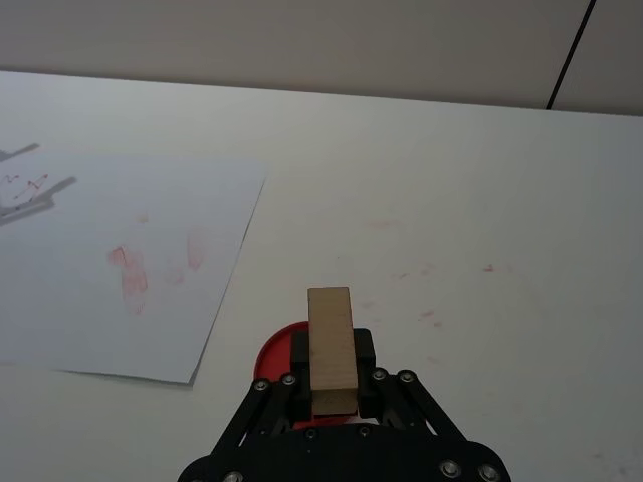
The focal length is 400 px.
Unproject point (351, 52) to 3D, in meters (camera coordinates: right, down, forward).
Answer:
(0.032, -0.194, 0.405)

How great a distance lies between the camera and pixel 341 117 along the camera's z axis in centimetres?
40.4

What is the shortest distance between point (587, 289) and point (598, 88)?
0.239m

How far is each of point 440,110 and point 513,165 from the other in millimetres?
99

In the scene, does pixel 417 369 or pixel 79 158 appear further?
pixel 79 158

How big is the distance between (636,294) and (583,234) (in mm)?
55

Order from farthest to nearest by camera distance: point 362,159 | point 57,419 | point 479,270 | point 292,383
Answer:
point 362,159 > point 479,270 > point 57,419 > point 292,383

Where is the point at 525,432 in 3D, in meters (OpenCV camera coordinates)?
(0.109, 0.101, 0.208)

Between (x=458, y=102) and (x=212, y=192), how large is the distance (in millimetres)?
277

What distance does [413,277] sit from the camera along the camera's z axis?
10.82 inches

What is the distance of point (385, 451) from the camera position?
0.338ft

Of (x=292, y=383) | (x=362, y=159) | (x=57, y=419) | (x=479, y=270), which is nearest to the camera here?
(x=292, y=383)

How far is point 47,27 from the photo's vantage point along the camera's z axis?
1.471ft

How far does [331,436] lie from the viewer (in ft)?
0.357

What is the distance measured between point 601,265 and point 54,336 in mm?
375

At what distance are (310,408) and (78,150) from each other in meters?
0.373

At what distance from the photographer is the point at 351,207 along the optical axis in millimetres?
323

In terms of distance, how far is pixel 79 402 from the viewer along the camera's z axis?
0.230m

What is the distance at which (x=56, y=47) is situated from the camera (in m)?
0.466

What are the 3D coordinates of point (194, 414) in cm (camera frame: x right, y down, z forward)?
(-7.1, 9.8, 22.2)

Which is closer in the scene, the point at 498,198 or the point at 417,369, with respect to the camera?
the point at 417,369

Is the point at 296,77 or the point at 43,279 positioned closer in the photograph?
the point at 43,279

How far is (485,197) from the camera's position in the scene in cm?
32.3
